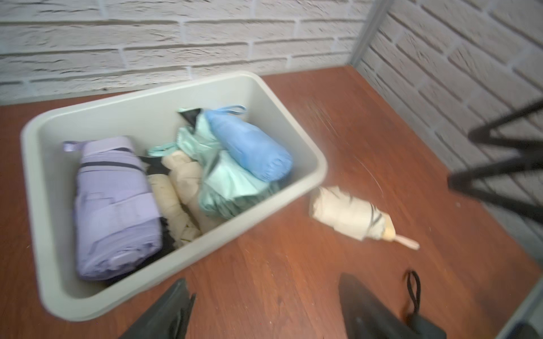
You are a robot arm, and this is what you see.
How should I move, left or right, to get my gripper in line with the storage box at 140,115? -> left
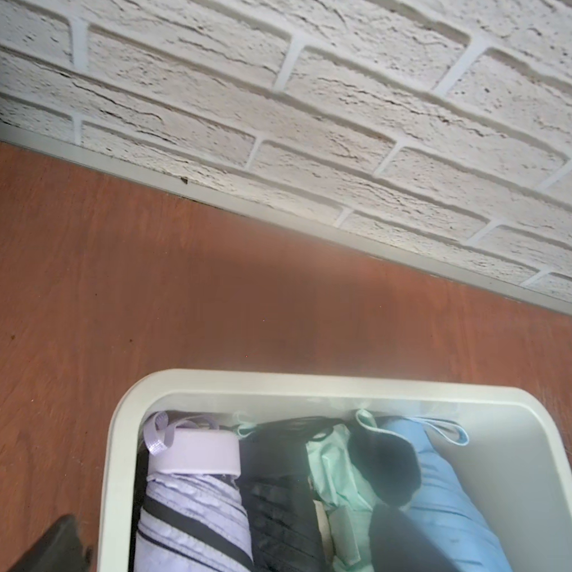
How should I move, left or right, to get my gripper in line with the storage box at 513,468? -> right
